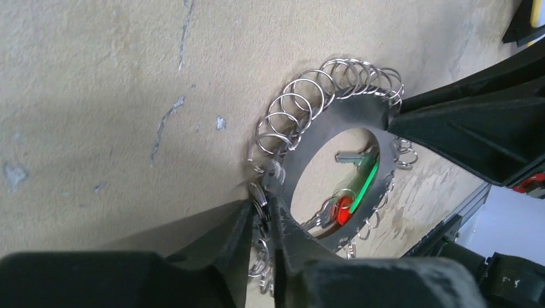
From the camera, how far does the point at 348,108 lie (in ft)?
0.563

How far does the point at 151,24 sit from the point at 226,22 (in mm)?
29

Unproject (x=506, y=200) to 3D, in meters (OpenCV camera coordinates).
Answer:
(0.504, 0.096, 0.598)

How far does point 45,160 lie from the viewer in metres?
0.086

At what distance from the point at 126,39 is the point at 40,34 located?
2.2 centimetres

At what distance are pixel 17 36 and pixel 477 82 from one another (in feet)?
0.725

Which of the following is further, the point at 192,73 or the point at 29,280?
the point at 192,73

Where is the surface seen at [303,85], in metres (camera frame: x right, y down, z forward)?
(0.015, -0.039, 0.149)

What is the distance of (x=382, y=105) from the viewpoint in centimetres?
19.0

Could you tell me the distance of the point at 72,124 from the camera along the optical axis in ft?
0.289

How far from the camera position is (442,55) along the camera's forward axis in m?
0.251

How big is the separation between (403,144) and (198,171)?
190 millimetres

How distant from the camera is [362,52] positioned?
173mm

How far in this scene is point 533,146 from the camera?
0.157 metres

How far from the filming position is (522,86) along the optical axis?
0.491 ft

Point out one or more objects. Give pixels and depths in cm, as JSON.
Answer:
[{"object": "red-headed key", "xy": [342, 210], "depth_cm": 21.2}, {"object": "green-headed key", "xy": [368, 179], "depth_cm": 21.8}]

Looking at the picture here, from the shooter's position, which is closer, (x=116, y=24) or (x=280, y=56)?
(x=116, y=24)
